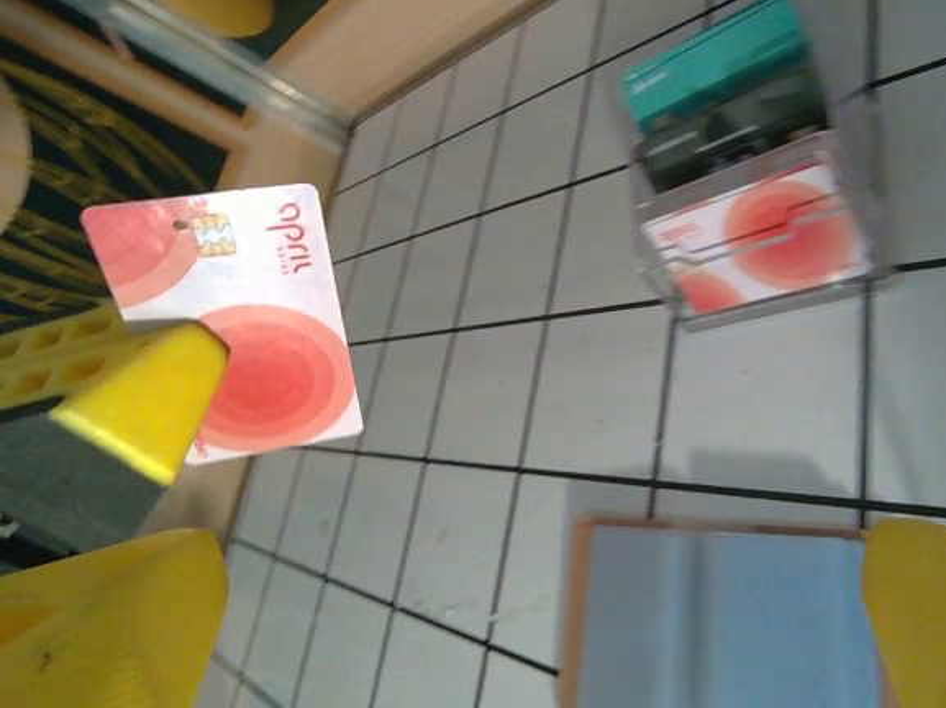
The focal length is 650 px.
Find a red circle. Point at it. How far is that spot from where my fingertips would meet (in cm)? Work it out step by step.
Where the fingertips would meet: pixel (538, 560), depth ≈ 9.3 cm
Red circle: pixel (810, 253), depth ≈ 28.0 cm
Ahead = object depth - fingertip depth = 28.0 - 9.3 = 18.7 cm
Right of the fingertips ≈ 12.2 cm
Down from the fingertips ≈ -6.4 cm
Straight-line distance = sqrt(ahead^2 + right^2 + down^2) = sqrt(18.7^2 + 12.2^2 + (-6.4)^2) = 23.2 cm
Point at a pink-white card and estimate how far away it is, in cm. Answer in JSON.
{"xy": [235, 261], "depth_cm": 16.5}
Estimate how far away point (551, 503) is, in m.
0.370
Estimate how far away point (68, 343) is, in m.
0.171
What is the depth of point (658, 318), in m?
0.361
